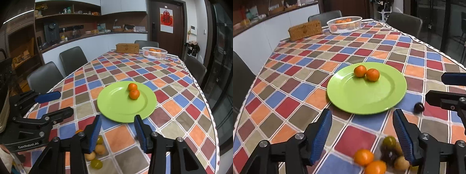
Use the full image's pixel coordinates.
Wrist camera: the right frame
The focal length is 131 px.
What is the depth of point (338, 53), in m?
0.584
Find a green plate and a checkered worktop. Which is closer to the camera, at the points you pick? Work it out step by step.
Green plate: at (351, 97), depth ≈ 34.0 cm
Checkered worktop: at (295, 69), depth ≈ 50.1 cm
Compare the depths: 34.0 < 50.1
Closer: green plate
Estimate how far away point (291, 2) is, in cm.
157.9
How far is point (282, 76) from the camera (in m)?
0.474
